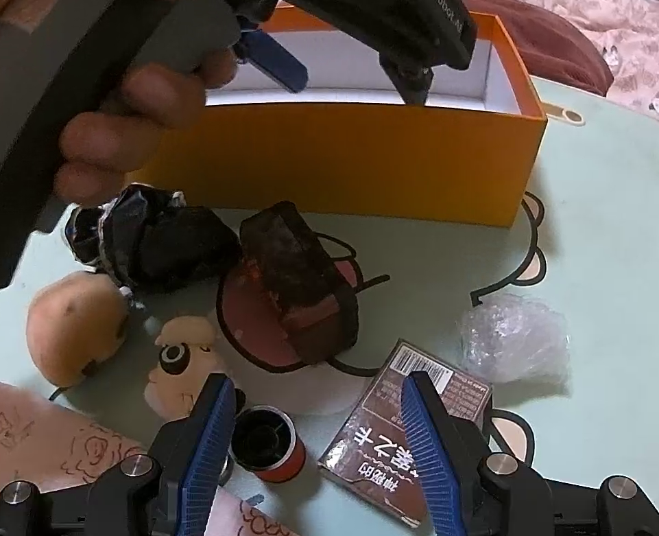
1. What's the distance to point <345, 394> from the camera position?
0.157 meters
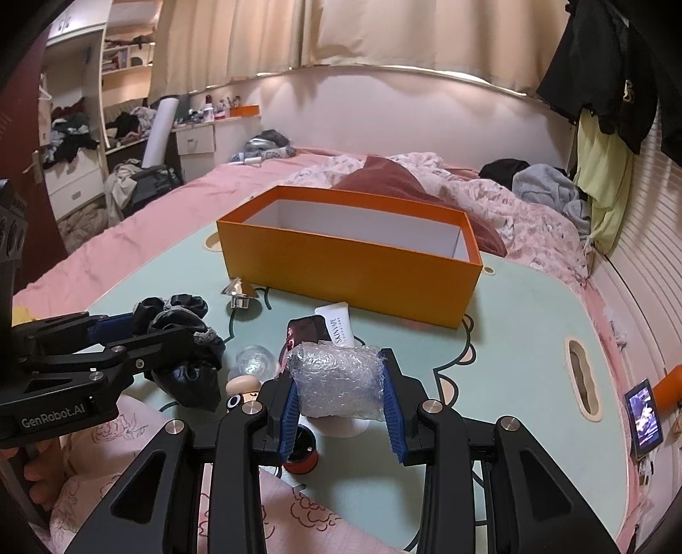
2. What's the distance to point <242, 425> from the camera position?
0.067 meters
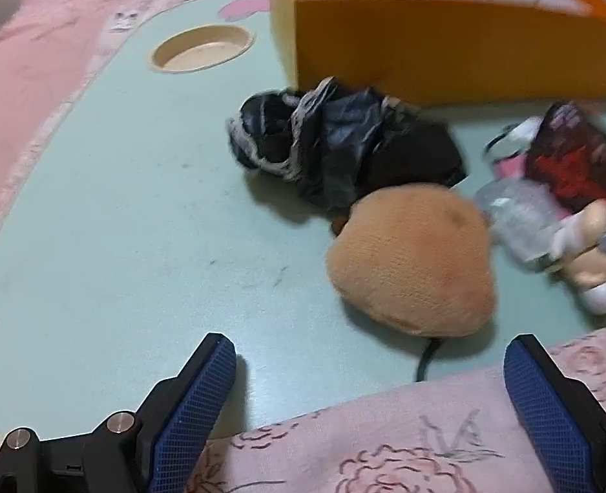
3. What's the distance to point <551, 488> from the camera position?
0.070 meters
